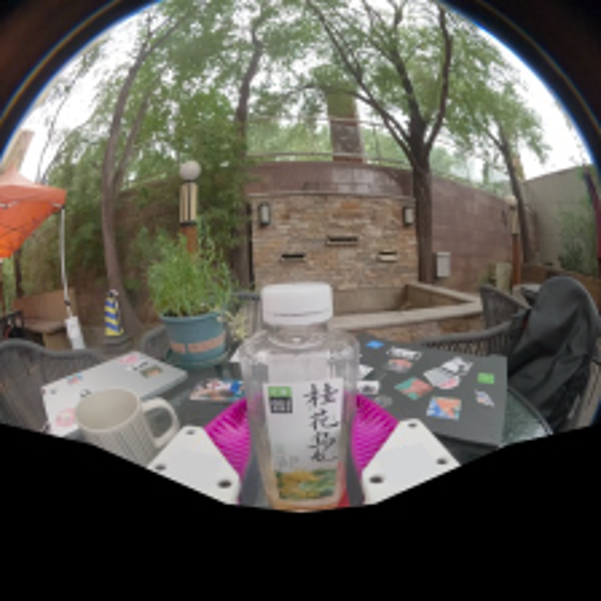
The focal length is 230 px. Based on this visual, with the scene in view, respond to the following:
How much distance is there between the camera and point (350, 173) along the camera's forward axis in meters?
3.18

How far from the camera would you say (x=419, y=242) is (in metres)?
3.34

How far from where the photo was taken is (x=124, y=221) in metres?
2.56

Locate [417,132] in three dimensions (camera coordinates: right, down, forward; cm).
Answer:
(193.6, -278.8, 279.4)

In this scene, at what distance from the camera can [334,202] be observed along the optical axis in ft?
10.24

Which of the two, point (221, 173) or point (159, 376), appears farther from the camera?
point (221, 173)

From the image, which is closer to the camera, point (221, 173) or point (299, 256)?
point (221, 173)

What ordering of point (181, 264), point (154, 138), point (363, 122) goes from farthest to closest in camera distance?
point (363, 122) > point (154, 138) > point (181, 264)

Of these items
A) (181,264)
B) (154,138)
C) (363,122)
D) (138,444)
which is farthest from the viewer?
(363,122)

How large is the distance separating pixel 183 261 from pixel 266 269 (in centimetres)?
279.7

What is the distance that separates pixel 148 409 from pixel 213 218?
2720 mm

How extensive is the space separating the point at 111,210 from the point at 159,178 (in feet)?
2.63

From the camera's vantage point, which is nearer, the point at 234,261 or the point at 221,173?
the point at 221,173

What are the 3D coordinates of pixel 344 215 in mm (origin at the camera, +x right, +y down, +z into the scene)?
(611, -1183, 3167)

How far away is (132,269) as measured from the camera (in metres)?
2.76

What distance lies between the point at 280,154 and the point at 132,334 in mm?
3403

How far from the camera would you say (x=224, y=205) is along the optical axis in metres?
2.53

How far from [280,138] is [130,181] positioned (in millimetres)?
2368

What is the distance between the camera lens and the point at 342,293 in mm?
3328

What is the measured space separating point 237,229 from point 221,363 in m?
2.66

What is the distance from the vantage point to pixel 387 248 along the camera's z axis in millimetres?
3306

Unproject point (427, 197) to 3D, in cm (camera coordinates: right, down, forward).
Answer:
(205.4, -165.7, 315.3)

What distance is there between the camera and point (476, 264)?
12.075ft
